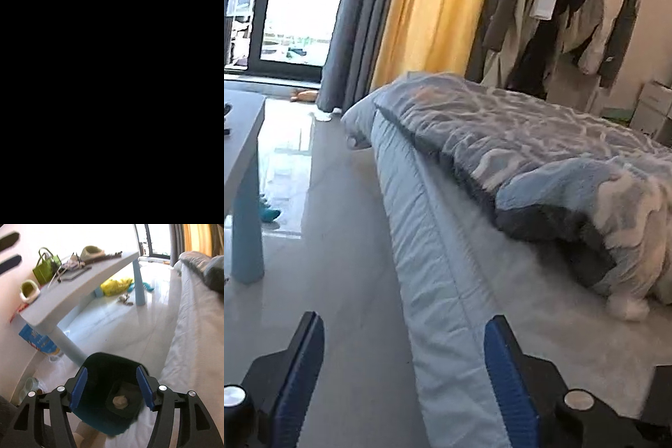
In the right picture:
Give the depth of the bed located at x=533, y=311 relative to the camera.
16.7 in
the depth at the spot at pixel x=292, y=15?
74.1 in
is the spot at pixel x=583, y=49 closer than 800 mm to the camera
no
